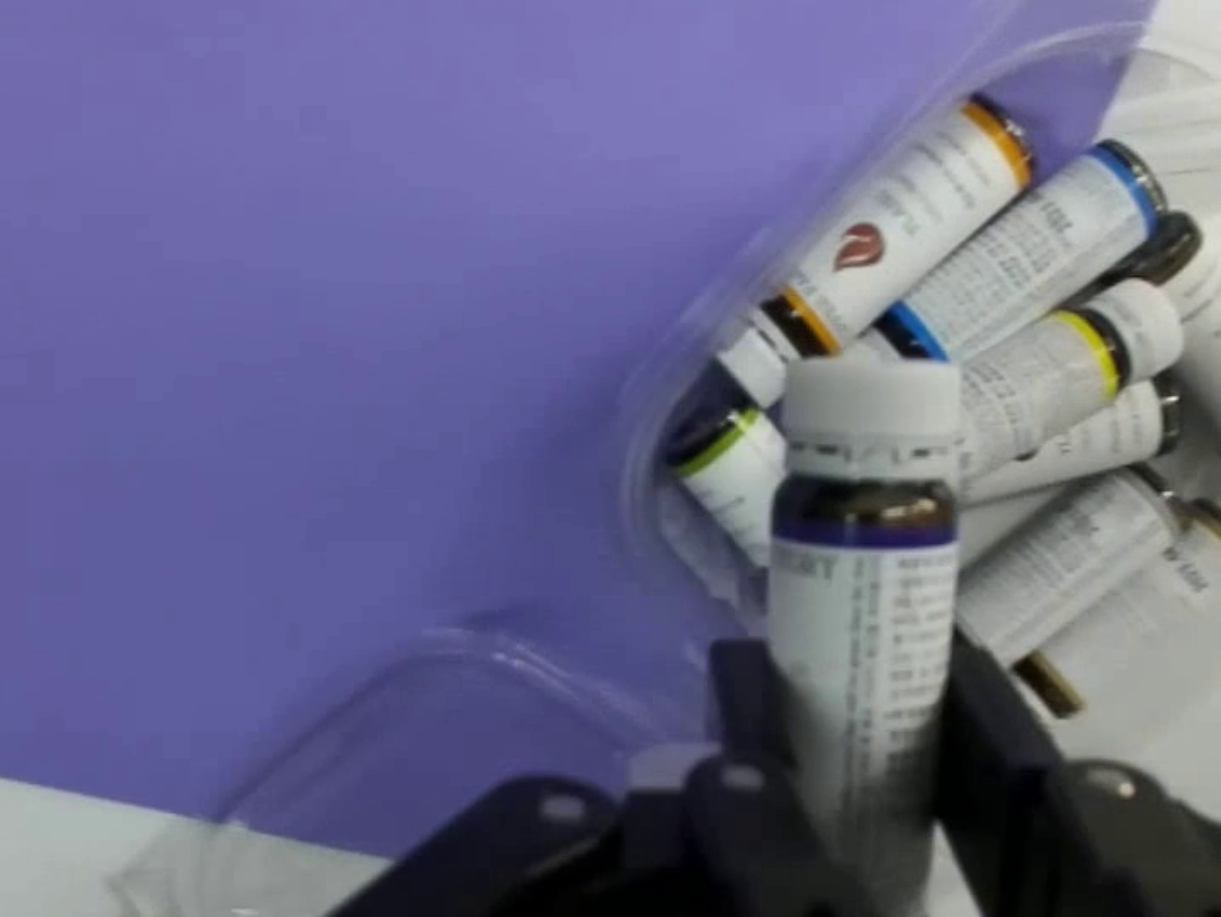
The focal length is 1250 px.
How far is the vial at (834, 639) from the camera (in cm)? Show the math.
Real size ≈ 2.3 cm
Edge pixels: (767, 635), (950, 646)
Size in the image = √((950 - 767)² + (646 - 635)²) = 183 px
Depth = focal length · real size / size in the image = 1250 · 2.3 / 183 = 15.7 cm
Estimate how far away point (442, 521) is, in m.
0.300
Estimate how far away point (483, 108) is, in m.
0.267
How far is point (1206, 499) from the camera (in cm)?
31.5
